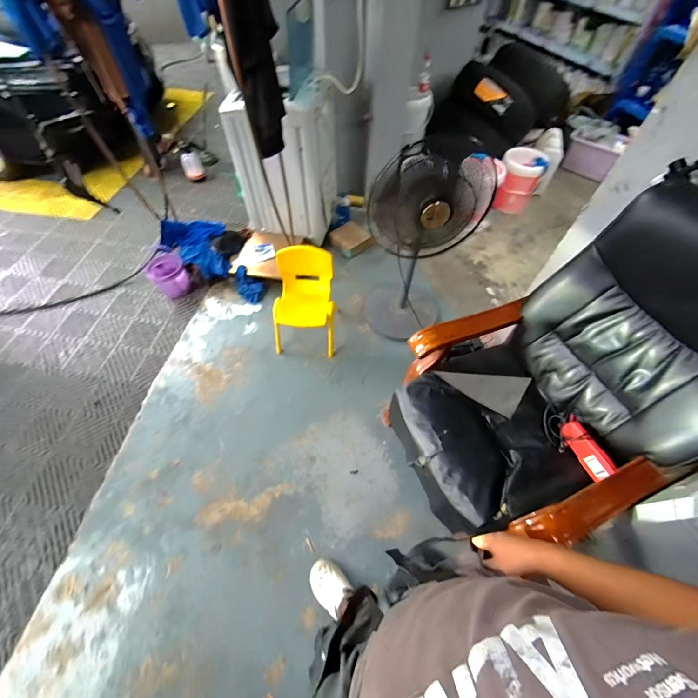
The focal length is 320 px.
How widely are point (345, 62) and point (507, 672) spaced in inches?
91.66

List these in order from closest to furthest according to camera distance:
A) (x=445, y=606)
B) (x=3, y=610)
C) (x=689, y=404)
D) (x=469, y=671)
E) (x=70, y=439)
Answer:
(x=469, y=671)
(x=445, y=606)
(x=689, y=404)
(x=3, y=610)
(x=70, y=439)

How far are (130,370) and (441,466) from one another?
154.1cm

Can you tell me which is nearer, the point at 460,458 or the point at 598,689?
the point at 598,689

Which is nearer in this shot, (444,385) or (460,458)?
(460,458)

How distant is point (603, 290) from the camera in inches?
37.53

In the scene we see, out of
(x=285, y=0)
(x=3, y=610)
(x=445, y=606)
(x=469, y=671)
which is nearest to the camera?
(x=469, y=671)

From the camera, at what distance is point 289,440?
1.557 m

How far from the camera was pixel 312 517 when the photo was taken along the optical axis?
4.330 ft

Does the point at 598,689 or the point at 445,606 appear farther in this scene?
the point at 445,606

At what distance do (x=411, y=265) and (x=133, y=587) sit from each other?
5.575 feet

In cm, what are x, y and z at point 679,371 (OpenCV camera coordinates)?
(84.0, 5.6, 81.7)

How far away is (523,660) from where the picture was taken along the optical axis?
0.229m

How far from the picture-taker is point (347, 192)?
230.5 cm

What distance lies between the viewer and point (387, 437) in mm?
1565

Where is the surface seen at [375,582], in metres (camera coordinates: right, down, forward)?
(0.099, 0.876, 1.205)

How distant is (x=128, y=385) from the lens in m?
1.577

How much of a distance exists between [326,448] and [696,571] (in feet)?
3.813

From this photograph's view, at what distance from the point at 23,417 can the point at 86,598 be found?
2.645ft

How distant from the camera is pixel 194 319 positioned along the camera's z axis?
1.838 metres

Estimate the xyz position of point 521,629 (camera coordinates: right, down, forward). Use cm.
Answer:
(13.7, 22.2, 25.5)

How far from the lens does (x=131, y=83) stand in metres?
1.234

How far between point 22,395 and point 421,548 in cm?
178.1
